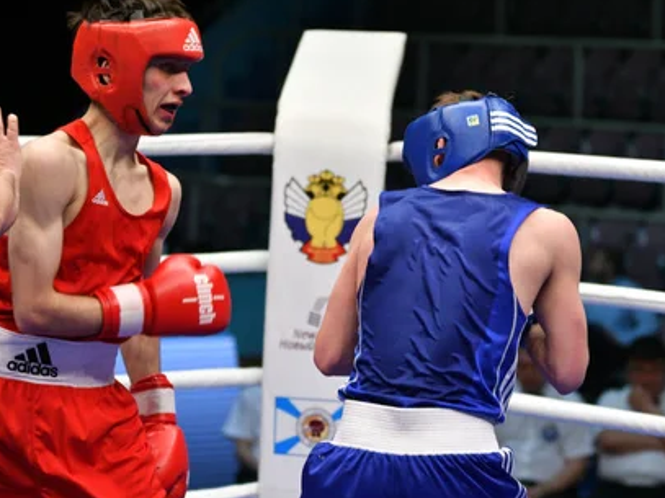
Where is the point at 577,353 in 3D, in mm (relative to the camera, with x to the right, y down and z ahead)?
(392, 167, 4290)

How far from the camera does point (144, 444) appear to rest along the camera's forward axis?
4887mm

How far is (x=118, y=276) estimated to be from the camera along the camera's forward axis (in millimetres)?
4833

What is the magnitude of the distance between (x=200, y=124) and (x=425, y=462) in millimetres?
12033

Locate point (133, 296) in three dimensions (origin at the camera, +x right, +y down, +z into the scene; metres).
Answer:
(-0.35, 0.08, 4.72)

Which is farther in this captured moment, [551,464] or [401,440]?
[551,464]

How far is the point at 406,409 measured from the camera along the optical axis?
419cm

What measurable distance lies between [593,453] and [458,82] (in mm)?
6126

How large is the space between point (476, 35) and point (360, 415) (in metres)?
11.2

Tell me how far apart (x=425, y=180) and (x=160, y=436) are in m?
0.83

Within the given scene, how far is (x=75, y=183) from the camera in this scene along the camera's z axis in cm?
471

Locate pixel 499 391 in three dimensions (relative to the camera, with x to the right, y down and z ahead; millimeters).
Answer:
(266, 227, 4285)

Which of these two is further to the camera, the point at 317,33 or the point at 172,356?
the point at 172,356

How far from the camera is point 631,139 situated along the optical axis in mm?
13687

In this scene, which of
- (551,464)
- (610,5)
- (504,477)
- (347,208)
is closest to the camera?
(504,477)

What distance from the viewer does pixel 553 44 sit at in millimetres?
14498

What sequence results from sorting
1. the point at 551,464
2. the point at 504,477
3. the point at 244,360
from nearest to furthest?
1. the point at 504,477
2. the point at 551,464
3. the point at 244,360

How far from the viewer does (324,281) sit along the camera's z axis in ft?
19.4

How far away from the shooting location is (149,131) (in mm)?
4852

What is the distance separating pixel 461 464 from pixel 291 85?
78.7 inches

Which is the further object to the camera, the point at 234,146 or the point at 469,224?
the point at 234,146

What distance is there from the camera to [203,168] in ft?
51.3

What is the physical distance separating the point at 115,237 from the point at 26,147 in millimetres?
241
